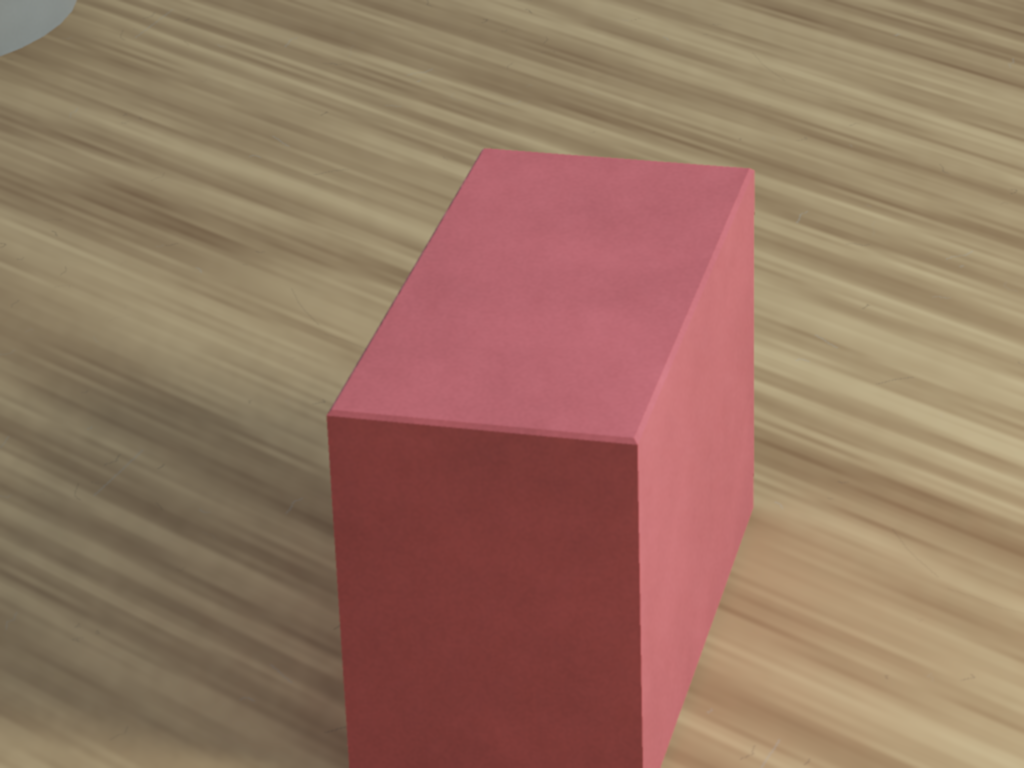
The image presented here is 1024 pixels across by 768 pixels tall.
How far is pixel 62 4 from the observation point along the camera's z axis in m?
0.968

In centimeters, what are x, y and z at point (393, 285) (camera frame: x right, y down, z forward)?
(-2.8, -2.3, 82.5)

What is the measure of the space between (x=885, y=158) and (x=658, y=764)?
0.884ft

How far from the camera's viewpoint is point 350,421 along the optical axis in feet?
2.007

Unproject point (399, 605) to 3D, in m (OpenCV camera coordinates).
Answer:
(-0.020, 0.039, 0.628)

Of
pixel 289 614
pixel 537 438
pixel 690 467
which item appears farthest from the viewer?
pixel 289 614

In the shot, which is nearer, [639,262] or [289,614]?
[639,262]

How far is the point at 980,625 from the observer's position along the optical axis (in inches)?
27.15

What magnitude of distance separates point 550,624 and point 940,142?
29.8 cm

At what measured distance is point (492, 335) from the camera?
2.082ft

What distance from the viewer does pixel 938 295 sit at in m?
0.812

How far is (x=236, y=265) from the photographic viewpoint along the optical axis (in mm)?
836

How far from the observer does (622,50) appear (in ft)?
3.085

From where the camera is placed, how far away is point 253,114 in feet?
2.991

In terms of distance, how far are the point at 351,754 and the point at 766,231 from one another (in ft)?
0.787

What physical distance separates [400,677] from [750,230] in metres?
0.122

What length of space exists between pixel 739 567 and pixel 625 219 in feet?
0.267

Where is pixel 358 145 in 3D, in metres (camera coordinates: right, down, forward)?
(-0.039, -0.060, 0.893)

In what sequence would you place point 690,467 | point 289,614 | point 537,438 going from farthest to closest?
point 289,614 > point 690,467 > point 537,438

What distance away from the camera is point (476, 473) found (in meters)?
0.611

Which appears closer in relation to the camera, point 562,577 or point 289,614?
point 562,577

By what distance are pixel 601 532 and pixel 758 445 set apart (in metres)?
0.149

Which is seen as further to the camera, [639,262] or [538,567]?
[639,262]
